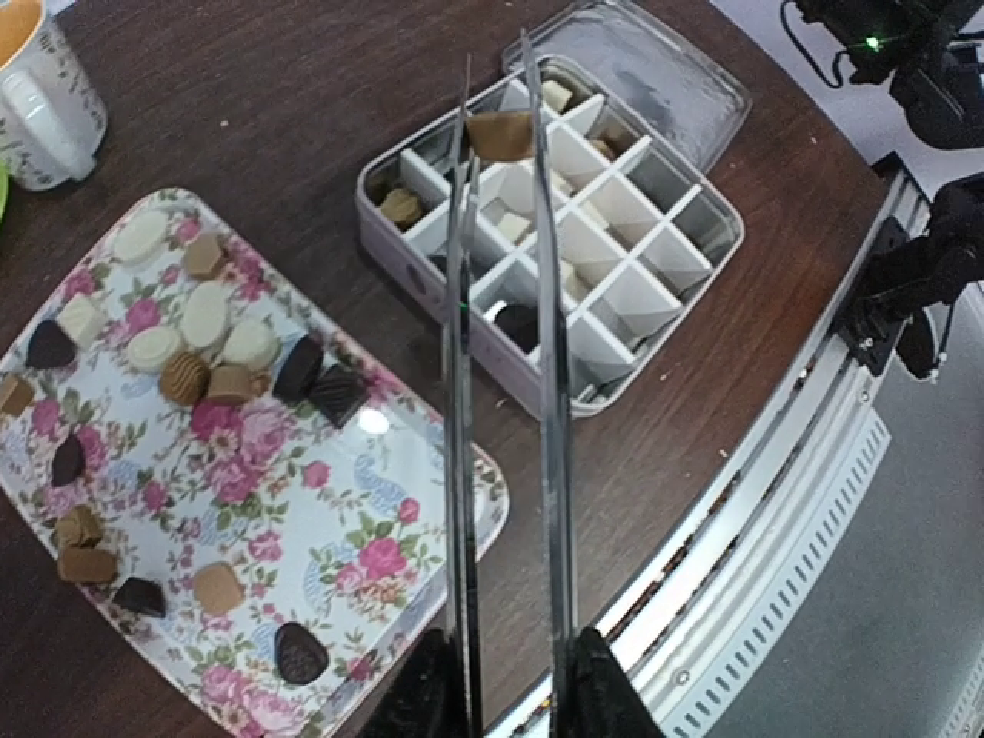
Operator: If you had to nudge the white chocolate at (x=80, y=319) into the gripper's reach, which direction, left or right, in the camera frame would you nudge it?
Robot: Right.
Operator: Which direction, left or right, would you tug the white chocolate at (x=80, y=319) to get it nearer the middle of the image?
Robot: Right.
